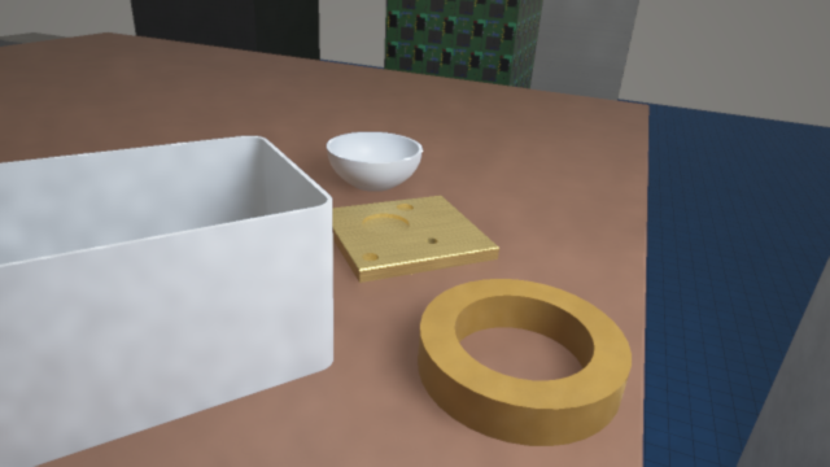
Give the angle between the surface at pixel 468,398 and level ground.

90°

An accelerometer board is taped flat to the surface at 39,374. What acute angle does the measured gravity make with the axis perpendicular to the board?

90°

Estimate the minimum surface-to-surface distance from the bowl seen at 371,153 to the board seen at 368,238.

3 centimetres

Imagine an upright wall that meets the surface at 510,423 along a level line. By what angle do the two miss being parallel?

0°

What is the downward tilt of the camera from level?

27°

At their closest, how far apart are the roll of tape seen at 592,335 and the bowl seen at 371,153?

18 centimetres

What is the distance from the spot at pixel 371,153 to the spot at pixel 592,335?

33 centimetres

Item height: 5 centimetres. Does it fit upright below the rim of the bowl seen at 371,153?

No

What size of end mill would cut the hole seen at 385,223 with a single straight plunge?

4 centimetres

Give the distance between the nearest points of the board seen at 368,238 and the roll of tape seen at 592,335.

6 centimetres

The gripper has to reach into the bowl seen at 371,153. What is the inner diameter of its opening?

9 centimetres

